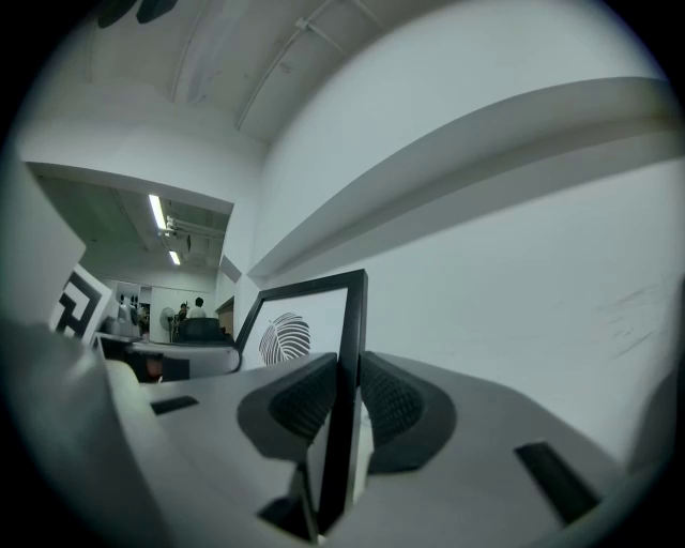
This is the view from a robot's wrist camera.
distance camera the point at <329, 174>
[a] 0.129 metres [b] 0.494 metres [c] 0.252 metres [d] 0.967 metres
b
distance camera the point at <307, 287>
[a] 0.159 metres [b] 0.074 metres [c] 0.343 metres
a
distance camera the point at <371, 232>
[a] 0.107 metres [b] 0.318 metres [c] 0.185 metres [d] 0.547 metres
d
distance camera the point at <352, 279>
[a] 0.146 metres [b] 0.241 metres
a
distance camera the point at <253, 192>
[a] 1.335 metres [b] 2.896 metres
a
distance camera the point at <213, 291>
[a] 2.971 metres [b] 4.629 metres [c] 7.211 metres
b
